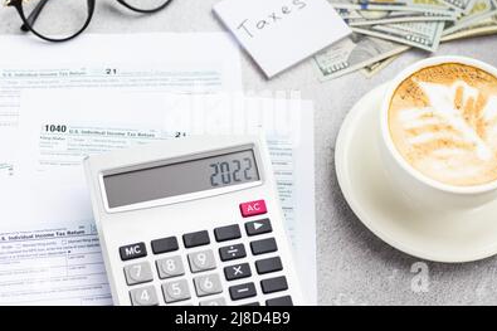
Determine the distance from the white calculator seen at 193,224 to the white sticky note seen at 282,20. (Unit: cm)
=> 20.1 cm
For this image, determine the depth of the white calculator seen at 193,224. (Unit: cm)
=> 92.1 cm
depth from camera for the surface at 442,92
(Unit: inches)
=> 36.3 in
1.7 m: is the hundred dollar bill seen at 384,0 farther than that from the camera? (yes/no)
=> No
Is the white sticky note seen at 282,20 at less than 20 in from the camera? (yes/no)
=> No
